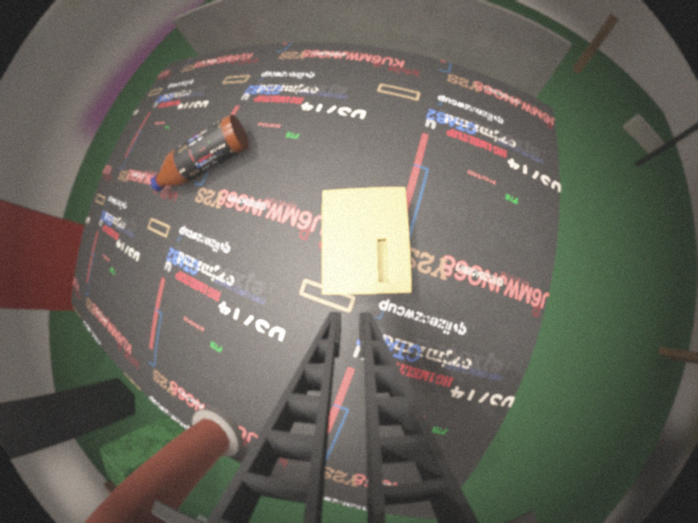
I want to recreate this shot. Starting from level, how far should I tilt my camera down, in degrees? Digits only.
81

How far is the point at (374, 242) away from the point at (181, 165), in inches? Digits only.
12

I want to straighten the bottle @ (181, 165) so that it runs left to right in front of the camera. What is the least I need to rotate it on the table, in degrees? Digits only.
19

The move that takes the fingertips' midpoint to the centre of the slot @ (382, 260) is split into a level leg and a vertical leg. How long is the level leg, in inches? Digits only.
2

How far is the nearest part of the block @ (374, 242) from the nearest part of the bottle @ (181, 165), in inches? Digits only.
6

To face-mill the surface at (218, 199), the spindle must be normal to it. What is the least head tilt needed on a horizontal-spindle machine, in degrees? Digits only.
90

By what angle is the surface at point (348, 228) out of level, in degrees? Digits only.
0

